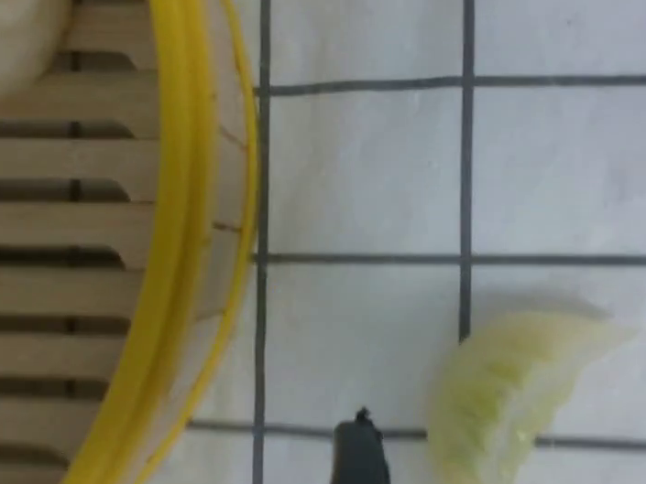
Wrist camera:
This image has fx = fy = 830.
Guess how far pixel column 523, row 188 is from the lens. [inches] 7.8 in
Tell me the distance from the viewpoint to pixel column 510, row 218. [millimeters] 198 mm
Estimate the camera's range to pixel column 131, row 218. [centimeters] 17.2 cm
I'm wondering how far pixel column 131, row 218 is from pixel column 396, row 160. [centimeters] 6.6 cm
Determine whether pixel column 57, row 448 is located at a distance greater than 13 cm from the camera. yes
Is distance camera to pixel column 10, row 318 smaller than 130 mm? no
